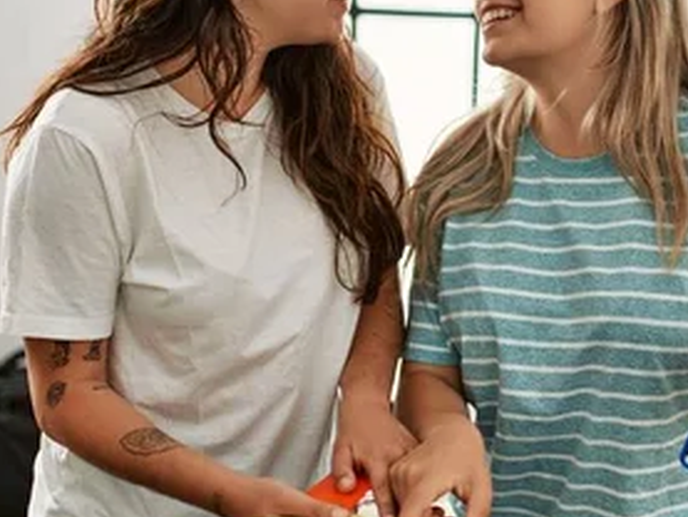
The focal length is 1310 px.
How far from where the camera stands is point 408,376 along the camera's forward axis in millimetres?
1244

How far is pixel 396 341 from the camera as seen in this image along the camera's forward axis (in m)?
1.27

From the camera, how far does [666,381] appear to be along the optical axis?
1127 mm

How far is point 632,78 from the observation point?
45.9 inches

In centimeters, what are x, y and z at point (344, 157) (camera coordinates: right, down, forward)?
(0, -9, 123)

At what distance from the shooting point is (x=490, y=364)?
118cm

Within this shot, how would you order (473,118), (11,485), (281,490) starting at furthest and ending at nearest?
(11,485) > (473,118) > (281,490)

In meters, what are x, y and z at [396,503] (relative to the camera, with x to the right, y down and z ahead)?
(0.04, 0.21, 1.12)

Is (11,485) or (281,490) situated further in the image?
(11,485)

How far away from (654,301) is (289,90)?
15.8 inches

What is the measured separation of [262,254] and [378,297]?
0.15 meters

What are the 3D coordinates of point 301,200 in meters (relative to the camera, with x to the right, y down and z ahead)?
(-0.04, -0.05, 1.21)

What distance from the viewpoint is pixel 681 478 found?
1.14 m

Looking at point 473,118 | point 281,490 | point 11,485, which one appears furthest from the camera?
point 11,485

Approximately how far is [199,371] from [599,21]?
481 millimetres

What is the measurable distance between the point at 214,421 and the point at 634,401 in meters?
0.37

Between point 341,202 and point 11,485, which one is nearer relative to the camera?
point 341,202

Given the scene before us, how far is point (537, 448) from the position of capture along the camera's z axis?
1.17 meters

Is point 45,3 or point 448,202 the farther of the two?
point 45,3

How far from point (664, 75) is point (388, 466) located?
0.43 metres

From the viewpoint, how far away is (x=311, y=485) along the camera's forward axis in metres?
1.24

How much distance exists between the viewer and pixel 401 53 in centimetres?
302

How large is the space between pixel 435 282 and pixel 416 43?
186 cm
